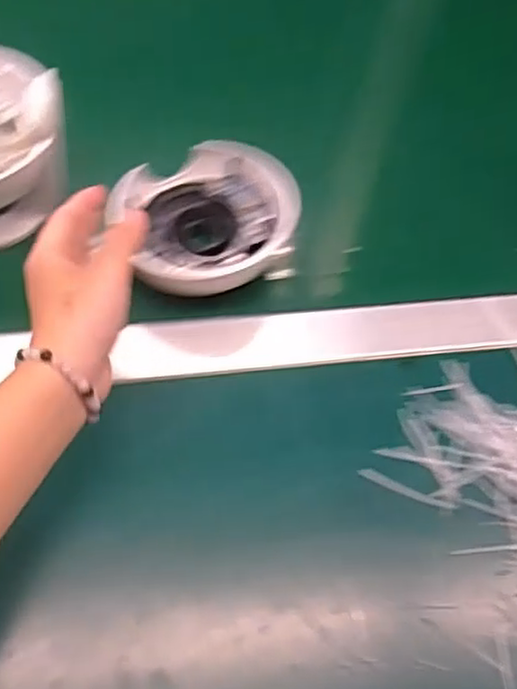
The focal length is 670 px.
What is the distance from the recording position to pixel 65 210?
36.9cm

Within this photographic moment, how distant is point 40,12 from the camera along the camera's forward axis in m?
0.84

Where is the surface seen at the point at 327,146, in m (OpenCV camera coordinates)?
(0.092, -0.280, 1.027)

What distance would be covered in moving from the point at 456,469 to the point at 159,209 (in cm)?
26.8

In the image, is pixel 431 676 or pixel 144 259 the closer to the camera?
pixel 431 676

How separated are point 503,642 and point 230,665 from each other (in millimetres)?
147

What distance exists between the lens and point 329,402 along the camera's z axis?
44.2 centimetres

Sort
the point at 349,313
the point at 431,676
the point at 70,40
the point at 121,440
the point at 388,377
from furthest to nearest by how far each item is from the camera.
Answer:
1. the point at 70,40
2. the point at 349,313
3. the point at 388,377
4. the point at 121,440
5. the point at 431,676

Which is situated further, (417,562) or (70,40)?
(70,40)

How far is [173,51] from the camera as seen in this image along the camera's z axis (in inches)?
36.51

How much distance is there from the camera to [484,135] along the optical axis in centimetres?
96.0

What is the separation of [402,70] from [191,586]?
0.78m

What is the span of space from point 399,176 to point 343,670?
0.81 meters

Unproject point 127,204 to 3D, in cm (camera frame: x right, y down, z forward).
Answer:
(-9.1, -9.3, 46.0)

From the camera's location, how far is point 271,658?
0.34 m

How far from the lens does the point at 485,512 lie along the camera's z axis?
404mm

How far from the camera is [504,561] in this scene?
15.42 inches

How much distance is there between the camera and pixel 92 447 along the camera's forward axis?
40.3 centimetres

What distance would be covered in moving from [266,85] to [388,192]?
0.776ft

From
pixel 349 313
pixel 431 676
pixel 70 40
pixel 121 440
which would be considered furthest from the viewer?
pixel 70 40

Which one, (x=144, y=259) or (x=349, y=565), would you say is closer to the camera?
(x=349, y=565)

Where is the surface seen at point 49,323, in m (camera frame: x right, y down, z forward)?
(-0.100, -0.010, 0.312)

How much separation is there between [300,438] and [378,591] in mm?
102
